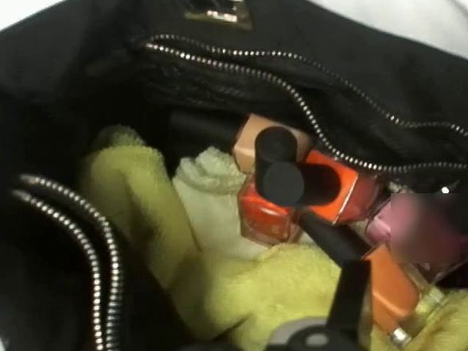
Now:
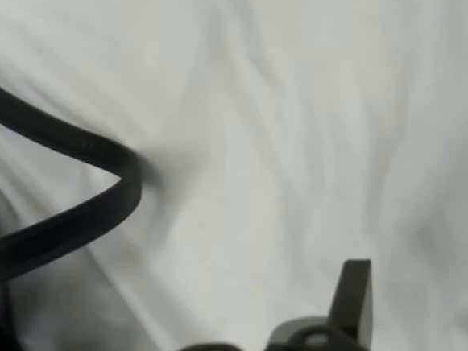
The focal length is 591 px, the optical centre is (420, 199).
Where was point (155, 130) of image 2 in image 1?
out of view
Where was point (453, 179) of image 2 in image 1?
out of view
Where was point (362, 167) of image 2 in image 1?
out of view
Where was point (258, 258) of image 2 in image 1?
out of view
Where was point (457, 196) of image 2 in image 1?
out of view
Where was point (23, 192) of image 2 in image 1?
out of view
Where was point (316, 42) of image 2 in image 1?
out of view
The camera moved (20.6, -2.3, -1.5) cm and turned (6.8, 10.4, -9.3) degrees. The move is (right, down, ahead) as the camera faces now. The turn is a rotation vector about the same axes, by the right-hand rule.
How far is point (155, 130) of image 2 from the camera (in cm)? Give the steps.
In image 1: out of view, so can't triangulate
Estimated depth ≈ 28.5 cm
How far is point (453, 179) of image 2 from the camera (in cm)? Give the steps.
In image 1: out of view, so can't triangulate
Estimated depth ≈ 27.3 cm
